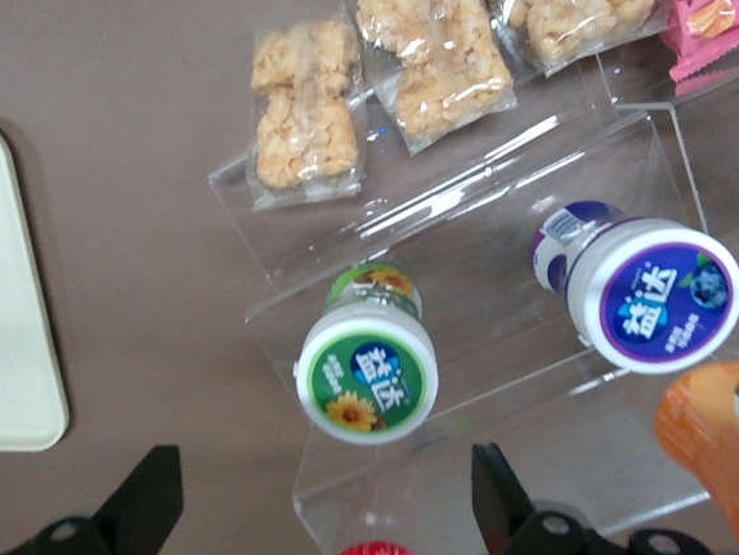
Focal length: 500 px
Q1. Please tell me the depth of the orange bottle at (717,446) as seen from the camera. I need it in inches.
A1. About 6.7 in.

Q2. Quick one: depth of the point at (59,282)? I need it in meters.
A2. About 0.371 m.

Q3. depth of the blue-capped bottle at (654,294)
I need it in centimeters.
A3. About 17.4 cm.

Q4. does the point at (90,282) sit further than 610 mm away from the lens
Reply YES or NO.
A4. NO.

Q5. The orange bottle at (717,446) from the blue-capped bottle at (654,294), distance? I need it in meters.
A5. About 0.056 m.

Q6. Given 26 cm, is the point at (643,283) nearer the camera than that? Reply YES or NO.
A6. YES.

